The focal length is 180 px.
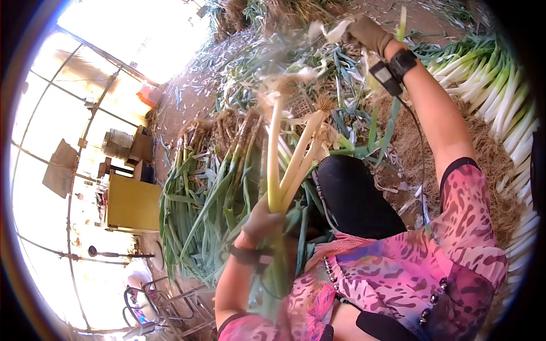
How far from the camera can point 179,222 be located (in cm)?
81.0

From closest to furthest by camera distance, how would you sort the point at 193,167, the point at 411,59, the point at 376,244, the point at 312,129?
1. the point at 411,59
2. the point at 376,244
3. the point at 312,129
4. the point at 193,167

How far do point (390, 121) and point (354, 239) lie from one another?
437mm

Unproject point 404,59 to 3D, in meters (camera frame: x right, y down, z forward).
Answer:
(0.213, -0.187, 0.186)

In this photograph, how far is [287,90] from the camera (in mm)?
1128

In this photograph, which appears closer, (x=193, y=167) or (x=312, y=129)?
(x=312, y=129)

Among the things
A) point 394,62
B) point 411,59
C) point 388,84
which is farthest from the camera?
point 388,84

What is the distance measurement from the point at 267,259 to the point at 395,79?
1.505 feet

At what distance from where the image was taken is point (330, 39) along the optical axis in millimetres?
267

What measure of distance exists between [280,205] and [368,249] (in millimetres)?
238

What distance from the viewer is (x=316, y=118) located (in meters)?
0.426

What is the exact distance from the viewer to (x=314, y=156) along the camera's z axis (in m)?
0.442

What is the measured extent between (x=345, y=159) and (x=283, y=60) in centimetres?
119.8

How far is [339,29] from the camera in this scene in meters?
0.249

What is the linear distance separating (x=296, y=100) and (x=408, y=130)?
610 millimetres

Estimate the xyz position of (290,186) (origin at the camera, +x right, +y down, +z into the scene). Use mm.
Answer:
(35, 36, 442)

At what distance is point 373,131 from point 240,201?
616mm

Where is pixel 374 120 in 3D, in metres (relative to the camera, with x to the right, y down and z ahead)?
(0.325, -0.171, 0.498)

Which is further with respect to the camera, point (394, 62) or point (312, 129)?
point (312, 129)

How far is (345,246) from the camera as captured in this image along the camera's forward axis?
0.423m

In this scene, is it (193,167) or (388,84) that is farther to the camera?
(193,167)

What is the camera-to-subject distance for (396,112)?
49.2 centimetres

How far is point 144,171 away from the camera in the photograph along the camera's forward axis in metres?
2.135
